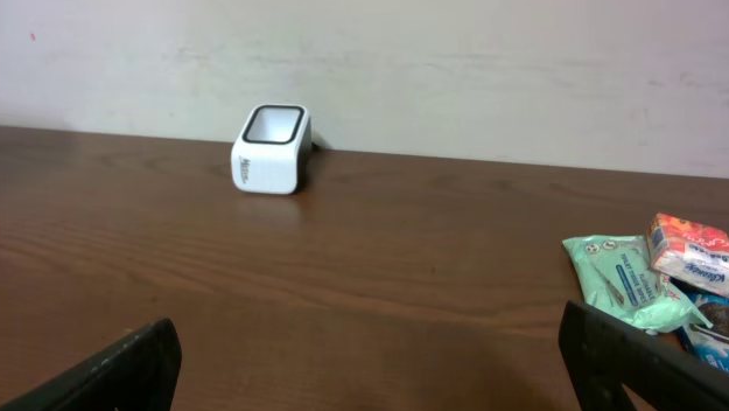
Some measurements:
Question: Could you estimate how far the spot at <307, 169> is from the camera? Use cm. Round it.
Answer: 57 centimeters

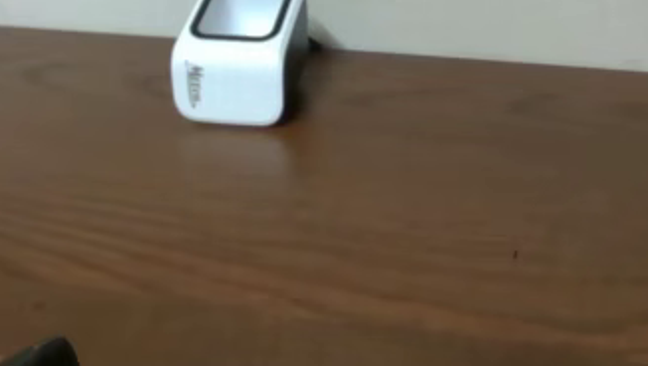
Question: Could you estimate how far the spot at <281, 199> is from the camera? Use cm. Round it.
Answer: 43 centimeters

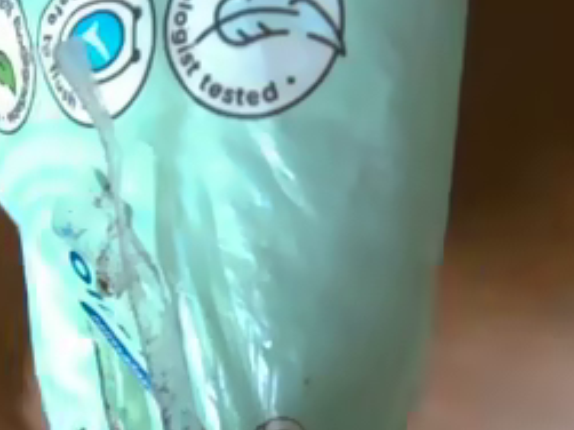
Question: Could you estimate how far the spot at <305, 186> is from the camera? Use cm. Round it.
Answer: 7 centimeters

